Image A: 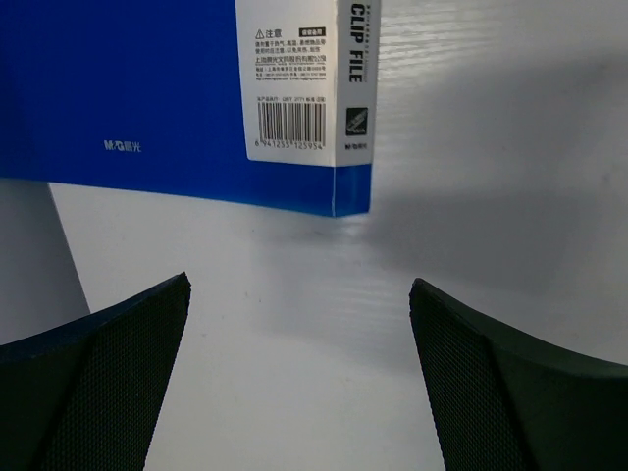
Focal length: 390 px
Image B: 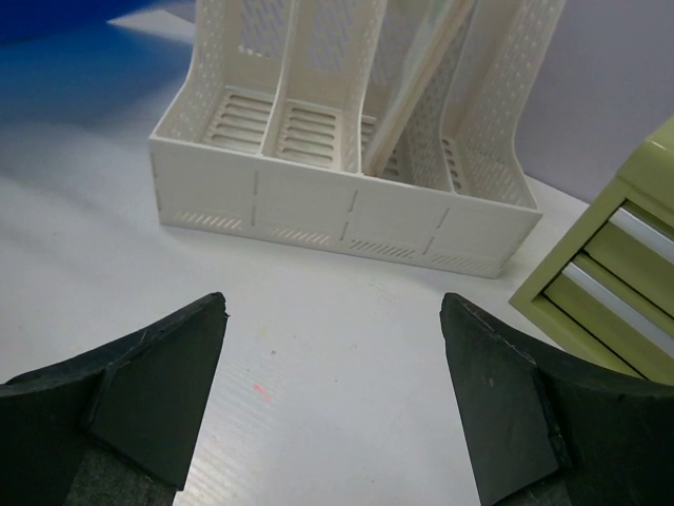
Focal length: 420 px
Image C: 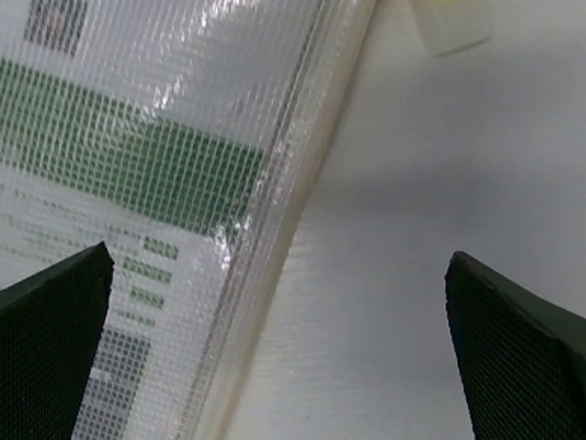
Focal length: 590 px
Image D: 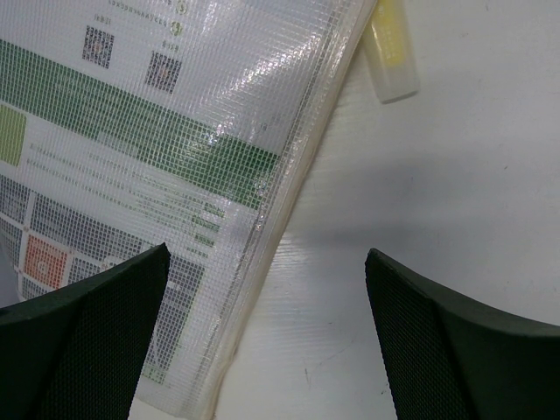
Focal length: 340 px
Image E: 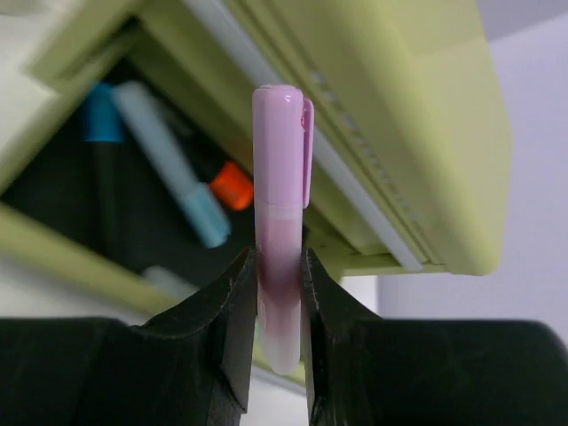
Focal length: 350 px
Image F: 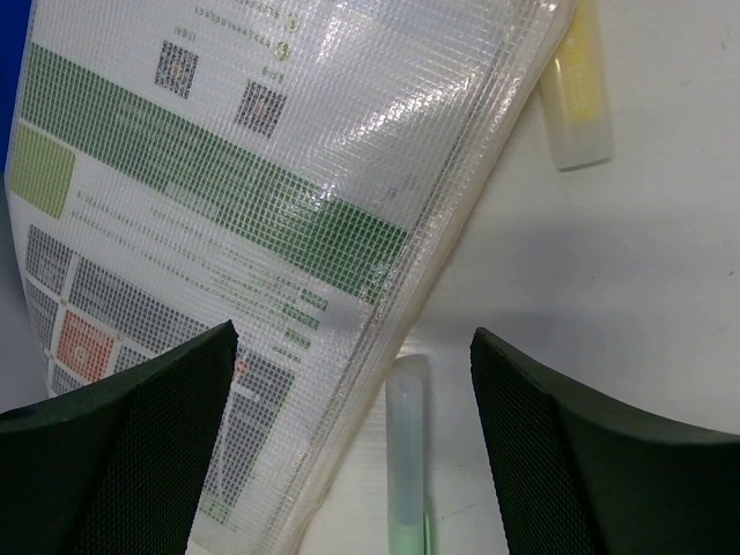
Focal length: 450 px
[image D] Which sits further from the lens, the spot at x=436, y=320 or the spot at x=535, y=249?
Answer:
The spot at x=535, y=249
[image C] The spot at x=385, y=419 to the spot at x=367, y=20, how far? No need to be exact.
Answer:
16 cm
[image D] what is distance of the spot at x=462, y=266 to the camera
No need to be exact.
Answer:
21 cm
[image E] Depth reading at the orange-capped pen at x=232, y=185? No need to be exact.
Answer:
26 cm
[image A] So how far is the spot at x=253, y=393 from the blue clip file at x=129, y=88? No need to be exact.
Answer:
19 cm
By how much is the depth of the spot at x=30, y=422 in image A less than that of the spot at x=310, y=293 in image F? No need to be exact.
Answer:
15 cm
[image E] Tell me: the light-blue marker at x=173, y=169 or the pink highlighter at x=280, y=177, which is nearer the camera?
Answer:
The pink highlighter
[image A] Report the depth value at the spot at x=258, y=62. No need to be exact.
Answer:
15 cm
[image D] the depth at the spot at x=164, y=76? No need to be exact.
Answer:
21 cm
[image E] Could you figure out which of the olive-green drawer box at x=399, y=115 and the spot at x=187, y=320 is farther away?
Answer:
The olive-green drawer box at x=399, y=115
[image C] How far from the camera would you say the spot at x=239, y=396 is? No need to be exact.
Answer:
25 cm
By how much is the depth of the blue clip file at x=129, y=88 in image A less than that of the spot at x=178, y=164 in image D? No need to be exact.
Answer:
3 cm
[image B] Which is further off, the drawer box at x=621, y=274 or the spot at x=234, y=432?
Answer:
The drawer box at x=621, y=274
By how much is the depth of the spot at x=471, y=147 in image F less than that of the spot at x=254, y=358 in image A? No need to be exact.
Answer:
5 cm
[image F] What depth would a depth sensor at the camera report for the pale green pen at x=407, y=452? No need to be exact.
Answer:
21 cm
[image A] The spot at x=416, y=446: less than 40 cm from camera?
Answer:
Yes
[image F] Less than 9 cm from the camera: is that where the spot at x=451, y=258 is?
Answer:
No
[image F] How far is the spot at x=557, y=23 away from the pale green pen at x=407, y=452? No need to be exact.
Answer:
19 cm
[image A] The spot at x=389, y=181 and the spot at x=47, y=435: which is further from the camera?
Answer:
The spot at x=389, y=181
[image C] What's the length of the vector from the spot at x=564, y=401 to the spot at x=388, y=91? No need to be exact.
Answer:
15 cm
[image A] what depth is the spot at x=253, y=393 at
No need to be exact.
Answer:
24 cm
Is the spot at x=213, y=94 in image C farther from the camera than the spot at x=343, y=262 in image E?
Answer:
No
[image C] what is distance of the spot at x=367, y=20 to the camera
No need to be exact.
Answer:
20 cm
